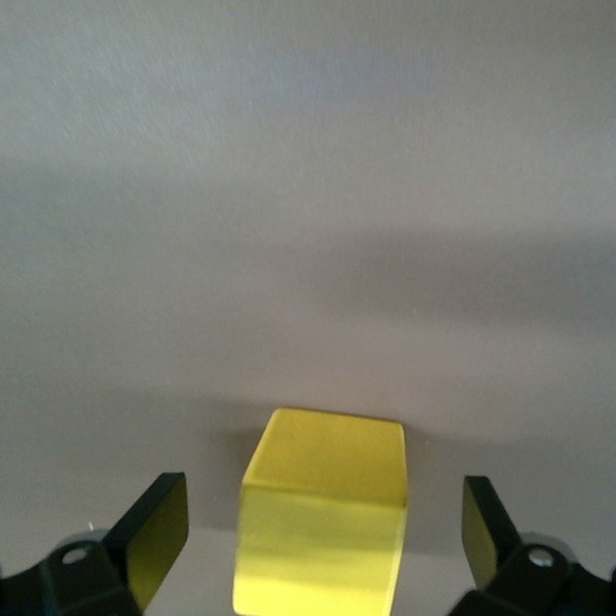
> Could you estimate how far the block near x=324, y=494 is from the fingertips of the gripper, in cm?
1.9
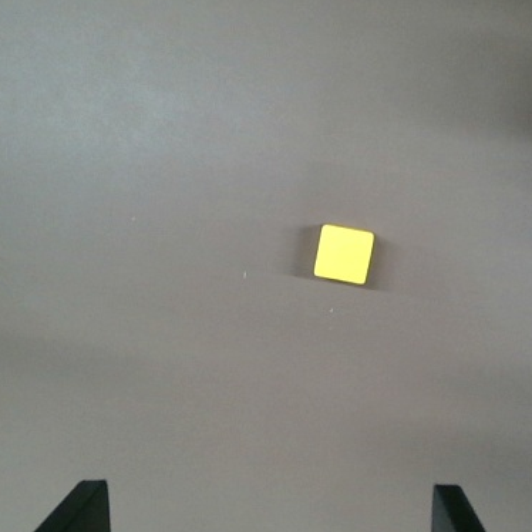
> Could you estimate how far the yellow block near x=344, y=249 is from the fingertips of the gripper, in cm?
37.5
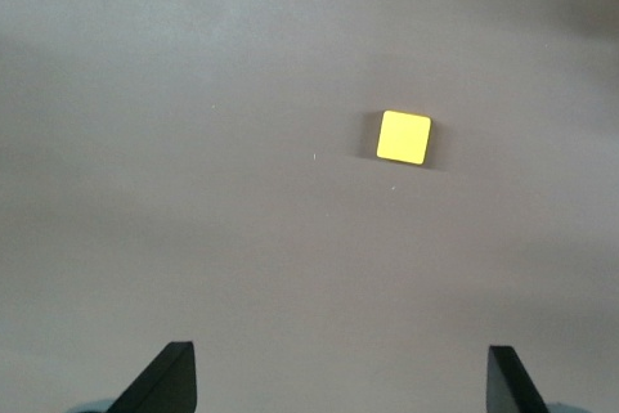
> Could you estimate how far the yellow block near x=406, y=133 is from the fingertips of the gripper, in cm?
37.5
